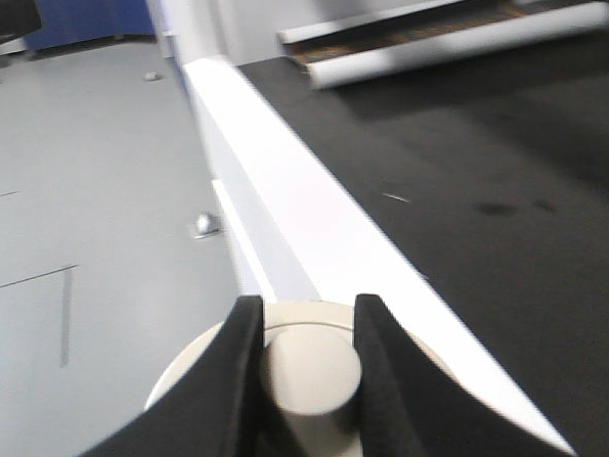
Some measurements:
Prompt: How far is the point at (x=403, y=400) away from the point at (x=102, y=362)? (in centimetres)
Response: About 152.5 centimetres, straight-line.

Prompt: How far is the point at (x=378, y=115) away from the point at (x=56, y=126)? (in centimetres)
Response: About 289.0 centimetres, straight-line.

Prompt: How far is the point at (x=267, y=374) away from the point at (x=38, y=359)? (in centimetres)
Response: About 161.0 centimetres, straight-line.

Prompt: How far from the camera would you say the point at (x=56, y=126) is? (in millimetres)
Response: The depth is 2965 millimetres.

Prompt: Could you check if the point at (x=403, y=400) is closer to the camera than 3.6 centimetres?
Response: Nope

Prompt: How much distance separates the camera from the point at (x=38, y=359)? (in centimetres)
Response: It's 148.3 centimetres away.

